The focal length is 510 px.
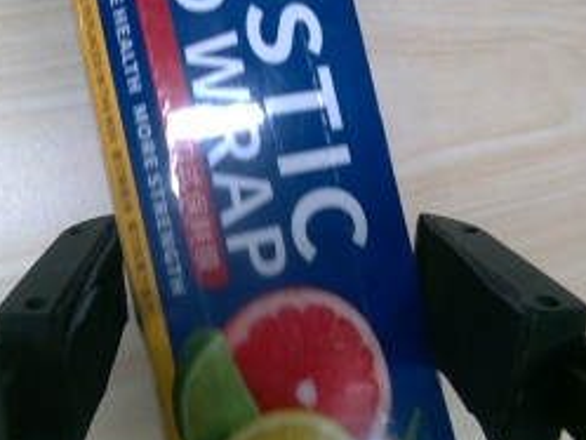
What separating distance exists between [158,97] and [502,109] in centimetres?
11.9

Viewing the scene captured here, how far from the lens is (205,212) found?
81 millimetres

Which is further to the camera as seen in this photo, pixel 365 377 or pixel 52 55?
pixel 52 55

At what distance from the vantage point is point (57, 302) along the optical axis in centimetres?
6.7

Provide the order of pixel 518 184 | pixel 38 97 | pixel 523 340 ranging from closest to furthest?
1. pixel 523 340
2. pixel 38 97
3. pixel 518 184

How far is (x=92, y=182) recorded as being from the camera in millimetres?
130

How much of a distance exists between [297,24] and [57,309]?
6.2 centimetres

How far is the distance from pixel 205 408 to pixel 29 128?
3.62 inches

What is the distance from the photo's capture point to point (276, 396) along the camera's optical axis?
3.10 inches

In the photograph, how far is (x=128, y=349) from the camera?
0.12m

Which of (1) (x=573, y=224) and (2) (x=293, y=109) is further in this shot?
(1) (x=573, y=224)

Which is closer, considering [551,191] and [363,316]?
[363,316]

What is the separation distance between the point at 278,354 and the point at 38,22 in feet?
0.36

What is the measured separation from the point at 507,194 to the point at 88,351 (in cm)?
13.3

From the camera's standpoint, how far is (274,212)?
0.276 ft

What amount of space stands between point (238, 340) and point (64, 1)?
108mm

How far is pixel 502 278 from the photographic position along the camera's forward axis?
7.9 centimetres

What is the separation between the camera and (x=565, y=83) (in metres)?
0.17

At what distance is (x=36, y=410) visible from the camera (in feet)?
0.22

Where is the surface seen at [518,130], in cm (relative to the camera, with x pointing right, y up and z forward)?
(6.8, 2.7, 16.6)

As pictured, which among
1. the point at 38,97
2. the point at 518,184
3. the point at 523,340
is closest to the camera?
the point at 523,340

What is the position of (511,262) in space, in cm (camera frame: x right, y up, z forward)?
(3.3, -0.7, 8.4)

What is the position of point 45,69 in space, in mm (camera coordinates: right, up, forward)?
(-66, 40, 128)
